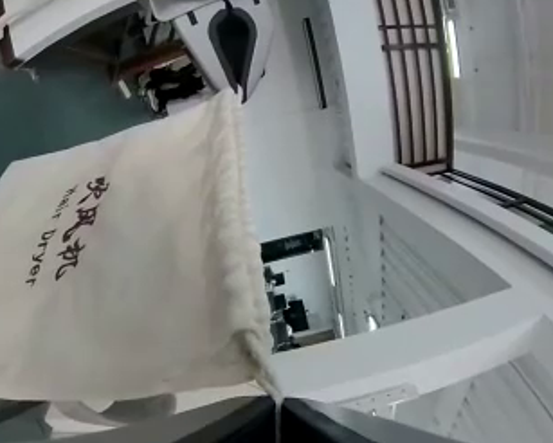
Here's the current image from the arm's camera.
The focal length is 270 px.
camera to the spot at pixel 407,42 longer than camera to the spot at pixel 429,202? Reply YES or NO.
YES.
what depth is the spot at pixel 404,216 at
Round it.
217 centimetres.
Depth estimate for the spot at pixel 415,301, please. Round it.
269 centimetres.
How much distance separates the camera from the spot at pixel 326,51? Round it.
333 centimetres.
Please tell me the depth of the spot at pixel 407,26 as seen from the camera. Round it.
258 centimetres.
